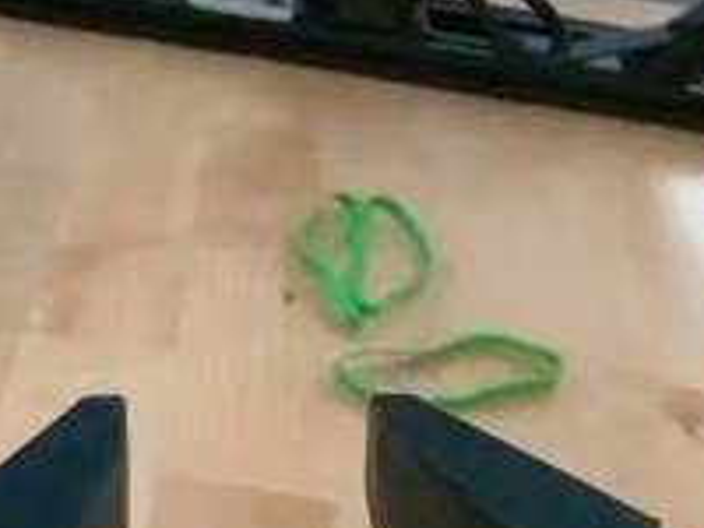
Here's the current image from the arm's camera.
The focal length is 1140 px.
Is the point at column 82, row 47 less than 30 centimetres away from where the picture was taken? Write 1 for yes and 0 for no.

0

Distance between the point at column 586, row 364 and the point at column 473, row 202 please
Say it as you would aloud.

Ten centimetres

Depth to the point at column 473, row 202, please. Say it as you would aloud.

Forty-seven centimetres

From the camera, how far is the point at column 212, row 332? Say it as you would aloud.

Thirty-six centimetres

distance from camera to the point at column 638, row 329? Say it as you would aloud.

Forty-two centimetres

